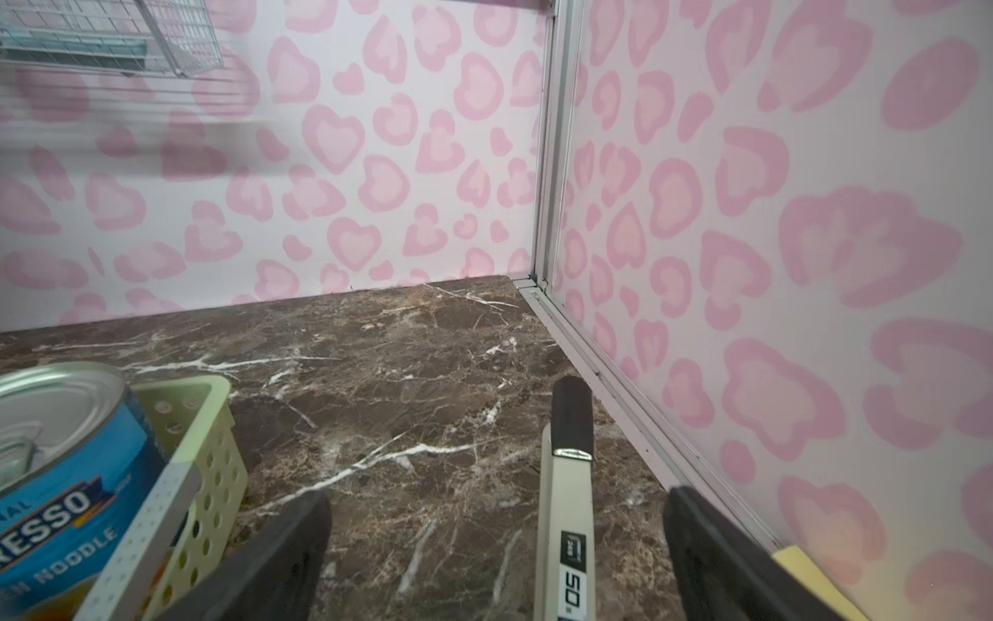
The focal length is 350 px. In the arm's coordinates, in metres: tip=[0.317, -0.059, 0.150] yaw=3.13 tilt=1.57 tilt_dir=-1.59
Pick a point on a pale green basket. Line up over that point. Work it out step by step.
Pale green basket: at (184, 404)
Spot straight below the gripper: below the image
Offset right in the image ≈ -0.193 m
Offset up in the image ≈ 0.107 m
Image right, in the arm's axes = (cos(yaw), sin(yaw)) = (cos(3.13), sin(3.13)) = (-1.000, 0.012)
Image up, in the arm's axes = (-sin(yaw), cos(yaw)) = (-0.012, -1.000)
Move = offset right × image right + offset up × image up = -0.193 × (-1.000, 0.012) + 0.107 × (-0.012, -1.000) = (0.192, -0.109) m
New position = tip + move = (0.317, -0.059) + (0.192, -0.109) = (0.509, -0.168) m
Length of the move = √(0.192² + (-0.109)²) = 0.221 m
Lined up before moving (within 0.02 m)? 0.221 ≥ 0.02, so no
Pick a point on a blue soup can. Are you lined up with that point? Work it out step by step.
Blue soup can: at (80, 449)
Spot straight below the gripper: below the image
Offset right in the image ≈ -0.167 m
Offset up in the image ≈ 0.039 m
Image right, in the arm's axes = (cos(yaw), sin(yaw)) = (cos(3.13), sin(3.13)) = (-1.000, 0.012)
Image up, in the arm's axes = (-sin(yaw), cos(yaw)) = (-0.012, -1.000)
Move = offset right × image right + offset up × image up = -0.167 × (-1.000, 0.012) + 0.039 × (-0.012, -1.000) = (0.167, -0.041) m
New position = tip + move = (0.317, -0.059) + (0.167, -0.041) = (0.484, -0.100) m
Length of the move = √(0.167² + (-0.041)²) = 0.172 m
Lined up (within 0.02 m)? 0.172 ≥ 0.02, so no
